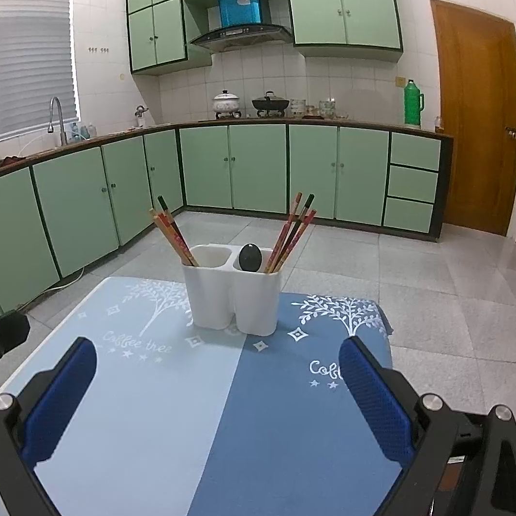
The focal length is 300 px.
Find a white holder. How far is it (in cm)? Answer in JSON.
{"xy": [221, 292], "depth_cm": 44.2}
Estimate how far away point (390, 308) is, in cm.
121.5
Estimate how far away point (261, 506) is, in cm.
22.0
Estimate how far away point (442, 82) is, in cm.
154.8
